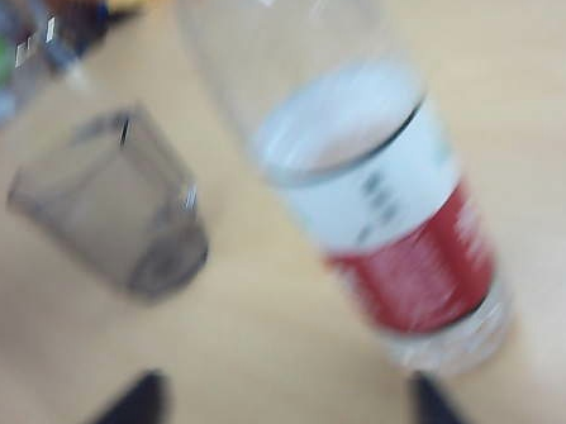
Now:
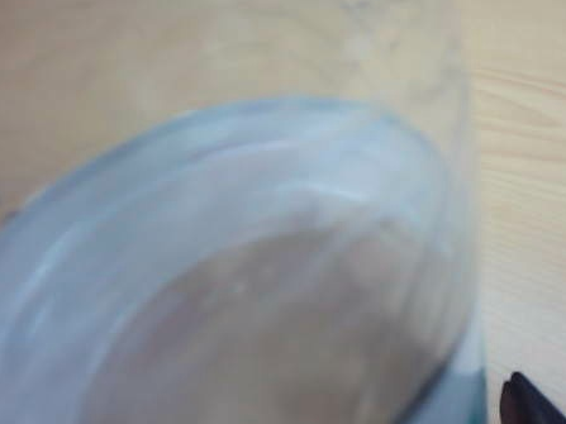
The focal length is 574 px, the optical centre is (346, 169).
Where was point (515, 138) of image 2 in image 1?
[527, 81]
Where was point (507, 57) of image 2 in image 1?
[522, 26]
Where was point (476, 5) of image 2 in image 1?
out of view
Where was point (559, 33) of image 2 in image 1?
[561, 0]
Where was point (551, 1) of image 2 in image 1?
out of view
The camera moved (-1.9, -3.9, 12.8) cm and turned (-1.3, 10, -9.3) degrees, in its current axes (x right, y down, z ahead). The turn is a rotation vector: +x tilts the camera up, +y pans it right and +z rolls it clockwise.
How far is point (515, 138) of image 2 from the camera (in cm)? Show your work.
In image 1: (527, 81)
Lens distortion: small
Corrected for the turn = (527, 81) rotated by (1.3, -10, 9.3) degrees = (435, 93)
Disparity in x = 435 − 515 = -80 px
Pixels from centre = 435 − 346 = 89 px
Depth = (focal length × move right − pixels from centre × move ahead) ÷ disparity = (574 × (-1.9) − 89 × 12.8) ÷ (-80) = (-1090.6 − 1139.2) ÷ (-80) = -2229.8 ÷ (-80) = 27.9 cm
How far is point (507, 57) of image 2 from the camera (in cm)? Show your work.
In image 1: (522, 26)
Lens distortion: small
Corrected for the turn = (522, 26) rotated by (1.3, -10, 9.3) degrees = (439, 40)
Disparity in x = 439 − 507 = -68 px
Pixels from centre = 439 − 346 = 93 px
Depth = (focal length × move right − pixels from centre × move ahead) ÷ disparity = (574 × (-1.9) − 93 × 12.8) ÷ (-68) = (-1090.6 − 1190.4) ÷ (-68) = -2281 ÷ (-68) = 33.5 cm
